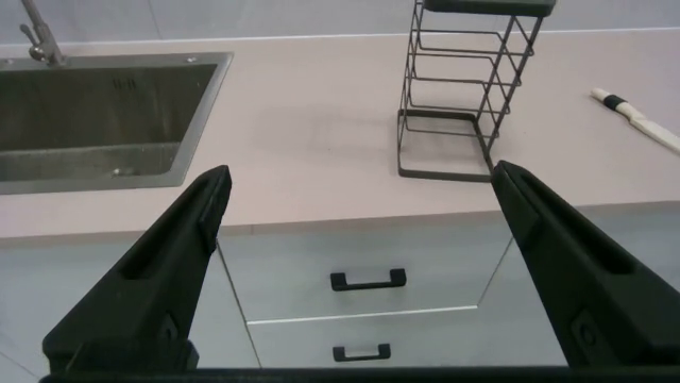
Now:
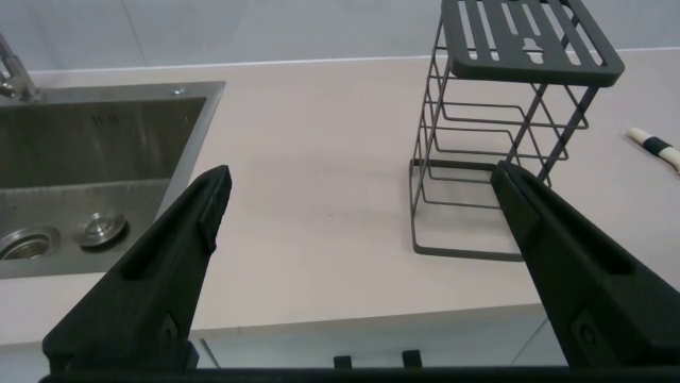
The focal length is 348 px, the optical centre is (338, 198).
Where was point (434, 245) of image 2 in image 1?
[415, 168]
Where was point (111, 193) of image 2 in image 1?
[127, 153]
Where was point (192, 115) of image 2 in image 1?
[203, 81]
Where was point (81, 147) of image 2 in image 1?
[101, 110]
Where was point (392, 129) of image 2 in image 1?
[383, 89]
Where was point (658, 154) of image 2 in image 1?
[615, 109]
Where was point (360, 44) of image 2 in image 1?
[356, 22]
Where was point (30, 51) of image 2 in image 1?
[54, 25]
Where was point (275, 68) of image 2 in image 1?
[278, 43]
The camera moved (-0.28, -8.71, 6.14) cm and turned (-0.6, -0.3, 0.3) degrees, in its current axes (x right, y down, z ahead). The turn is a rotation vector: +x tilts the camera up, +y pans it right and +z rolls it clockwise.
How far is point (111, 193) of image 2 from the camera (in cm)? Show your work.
Match in image 1: (127, 153)
Lens distortion: small
With the camera's turn undone = (127, 153) rotated by (0.6, 0.3, -0.3) degrees = (129, 151)
Disparity in y = 151 − 193 = -42 px
Pixels from centre = 151 − 198 = -47 px
Depth = (focal length × move down − pixels from centre × move ahead) / disparity = (348 × (-8.71) − (-47) × 6.14) / (-42) = (-3031.08 − (-288.58)) / (-42) = -2742.5 / (-42) = 65.3 cm
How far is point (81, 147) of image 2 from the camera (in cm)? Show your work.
Match in image 1: (101, 110)
Lens distortion: small
With the camera's turn undone = (101, 110) rotated by (0.6, 0.3, -0.3) degrees = (103, 108)
Disparity in y = 108 − 147 = -39 px
Pixels from centre = 108 − 198 = -90 px
Depth = (focal length × move down − pixels from centre × move ahead) / disparity = (348 × (-8.71) − (-90) × 6.14) / (-39) = (-3031.08 − (-552.6)) / (-39) = -2478.48 / (-39) = 63.6 cm
